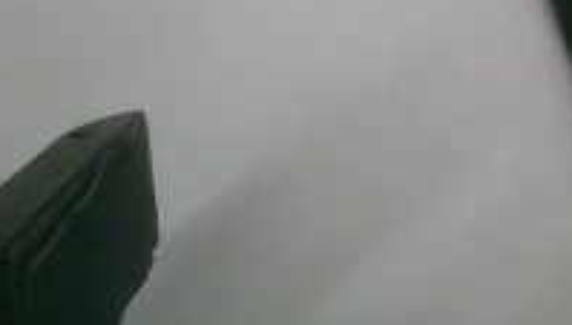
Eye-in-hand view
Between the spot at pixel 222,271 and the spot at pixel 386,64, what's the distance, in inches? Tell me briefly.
Around 2.6 inches.
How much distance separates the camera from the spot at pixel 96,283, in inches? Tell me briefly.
About 3.3 inches.
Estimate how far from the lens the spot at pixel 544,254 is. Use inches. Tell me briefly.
5.8 inches.
